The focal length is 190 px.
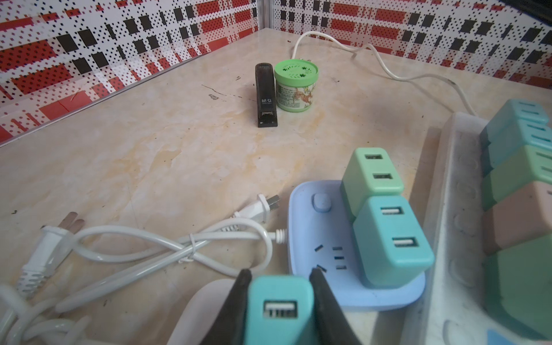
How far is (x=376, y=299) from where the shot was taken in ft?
0.425

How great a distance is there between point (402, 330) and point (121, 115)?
422mm

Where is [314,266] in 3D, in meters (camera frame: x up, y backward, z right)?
(-0.066, -0.143, 0.025)

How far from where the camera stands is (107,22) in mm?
349

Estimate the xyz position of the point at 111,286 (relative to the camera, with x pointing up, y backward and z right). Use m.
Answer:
(-0.079, -0.142, -0.124)

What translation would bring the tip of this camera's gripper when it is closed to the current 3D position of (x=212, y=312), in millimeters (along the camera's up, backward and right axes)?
(-33, -27, -42)

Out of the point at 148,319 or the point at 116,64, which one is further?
the point at 116,64

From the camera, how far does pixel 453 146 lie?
8.81 inches

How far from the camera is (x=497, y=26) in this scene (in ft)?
1.346

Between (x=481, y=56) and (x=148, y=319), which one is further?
(x=481, y=56)

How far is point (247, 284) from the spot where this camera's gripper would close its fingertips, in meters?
0.018

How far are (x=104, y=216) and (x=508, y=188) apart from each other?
36.0 centimetres

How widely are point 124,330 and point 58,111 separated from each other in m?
0.393

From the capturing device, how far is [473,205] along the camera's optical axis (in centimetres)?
17.3

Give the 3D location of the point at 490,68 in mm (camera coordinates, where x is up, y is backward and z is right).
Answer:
(223, -452, 492)

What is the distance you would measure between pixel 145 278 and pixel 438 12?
69.2cm

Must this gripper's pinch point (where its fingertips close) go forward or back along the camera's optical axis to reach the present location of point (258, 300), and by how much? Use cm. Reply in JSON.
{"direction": "back", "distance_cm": 2.3}

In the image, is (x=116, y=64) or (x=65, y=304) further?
(x=116, y=64)

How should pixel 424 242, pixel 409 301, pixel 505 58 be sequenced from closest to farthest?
pixel 424 242 → pixel 409 301 → pixel 505 58

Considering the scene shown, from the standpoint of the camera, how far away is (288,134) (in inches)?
10.95

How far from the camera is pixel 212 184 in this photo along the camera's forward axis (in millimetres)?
222

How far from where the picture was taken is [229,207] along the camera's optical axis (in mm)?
204

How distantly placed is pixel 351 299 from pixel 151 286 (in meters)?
0.154

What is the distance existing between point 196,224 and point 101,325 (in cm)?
8.9

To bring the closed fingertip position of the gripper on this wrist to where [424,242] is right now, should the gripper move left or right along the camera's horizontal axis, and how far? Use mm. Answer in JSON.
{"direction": "right", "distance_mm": 78}

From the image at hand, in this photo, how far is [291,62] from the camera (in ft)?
1.026

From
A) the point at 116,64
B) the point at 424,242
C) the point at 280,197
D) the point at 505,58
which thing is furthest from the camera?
the point at 505,58
